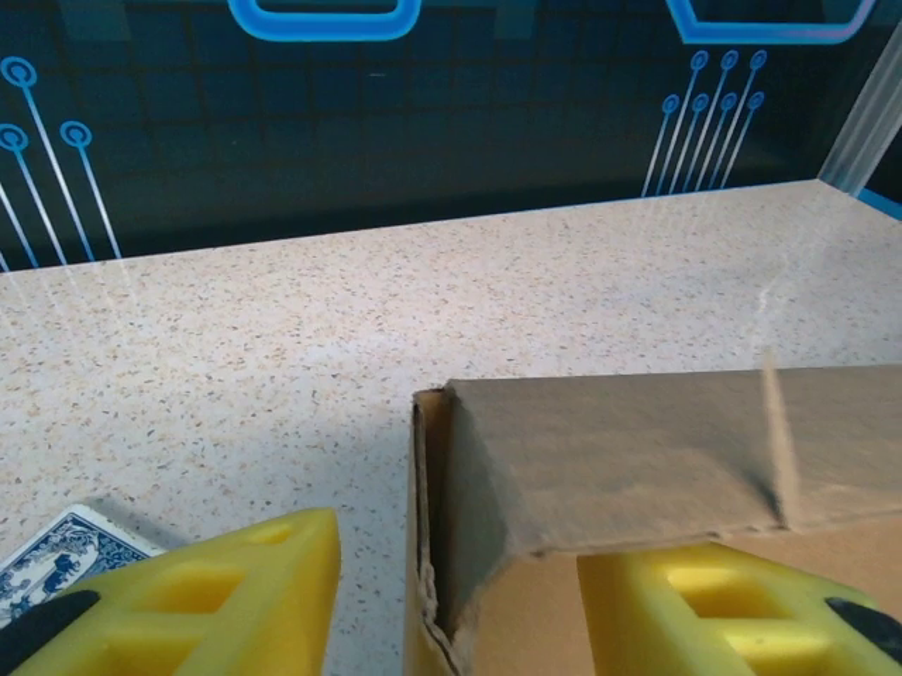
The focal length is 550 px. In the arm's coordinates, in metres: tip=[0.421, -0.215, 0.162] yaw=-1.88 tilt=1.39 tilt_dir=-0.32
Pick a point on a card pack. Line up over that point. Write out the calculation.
Card pack: at (57, 552)
Where the gripper would land: below the picture
Error right in the picture ≈ -0.148 m
Error up in the picture ≈ 0.061 m
Picture right, in the arm's axes = (cos(yaw), sin(yaw)) = (cos(-1.88), sin(-1.88)) = (-0.304, -0.953)
Picture up, in the arm's axes = (-sin(yaw), cos(yaw)) = (0.953, -0.304)
Move = error right × picture right + error up × picture up = -0.148 × (-0.304, -0.953) + 0.061 × (0.953, -0.304) = (0.103, 0.122) m
Goal = tip + move = (0.421, -0.215) + (0.103, 0.122) = (0.524, -0.093) m
Length of the move = √(0.103² + 0.122²) = 0.160 m
Lined up before moving (within 0.02 m)? 0.160 ≥ 0.02, so no
